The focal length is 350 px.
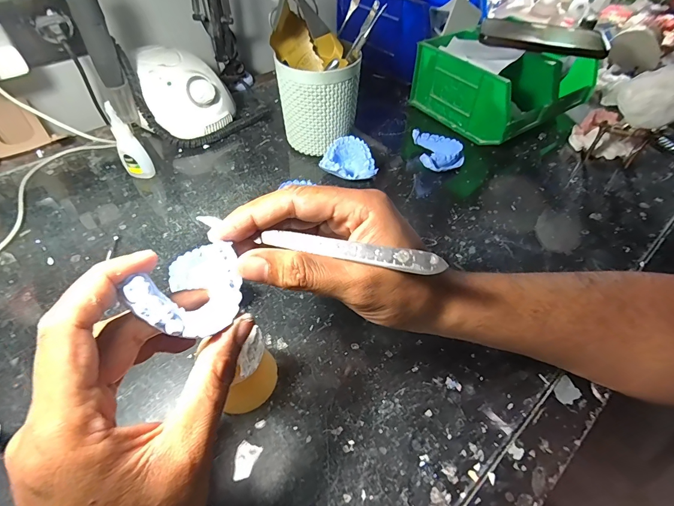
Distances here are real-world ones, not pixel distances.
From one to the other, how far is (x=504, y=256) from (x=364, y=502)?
0.250 m

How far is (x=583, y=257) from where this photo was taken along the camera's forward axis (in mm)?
348

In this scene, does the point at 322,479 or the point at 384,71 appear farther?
the point at 384,71

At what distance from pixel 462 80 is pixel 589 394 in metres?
0.380

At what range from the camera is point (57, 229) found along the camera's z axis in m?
0.364

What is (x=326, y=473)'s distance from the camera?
22.8 centimetres

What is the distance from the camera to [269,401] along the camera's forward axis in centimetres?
25.7

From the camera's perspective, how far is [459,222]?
14.89 inches

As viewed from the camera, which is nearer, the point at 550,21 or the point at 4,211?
the point at 4,211

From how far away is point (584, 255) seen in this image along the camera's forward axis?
1.149ft

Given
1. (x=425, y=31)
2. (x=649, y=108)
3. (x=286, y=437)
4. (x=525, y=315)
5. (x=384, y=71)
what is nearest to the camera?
(x=525, y=315)

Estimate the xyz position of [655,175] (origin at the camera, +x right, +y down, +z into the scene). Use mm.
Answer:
(395, -96, 431)

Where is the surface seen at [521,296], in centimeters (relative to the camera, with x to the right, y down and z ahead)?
(11.7, 2.8, 22.1)

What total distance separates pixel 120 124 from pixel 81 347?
322 millimetres

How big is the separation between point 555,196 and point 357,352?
0.304 m

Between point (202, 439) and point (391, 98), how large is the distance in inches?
21.14

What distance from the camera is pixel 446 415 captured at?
252 mm

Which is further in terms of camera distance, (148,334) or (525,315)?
(525,315)

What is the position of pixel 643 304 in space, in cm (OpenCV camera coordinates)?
(19.9, 3.4, 22.6)

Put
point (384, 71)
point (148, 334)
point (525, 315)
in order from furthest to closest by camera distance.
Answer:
point (384, 71) > point (525, 315) > point (148, 334)

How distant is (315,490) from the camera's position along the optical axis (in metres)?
0.222

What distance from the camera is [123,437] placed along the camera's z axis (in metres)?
0.139

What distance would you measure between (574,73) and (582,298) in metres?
0.455
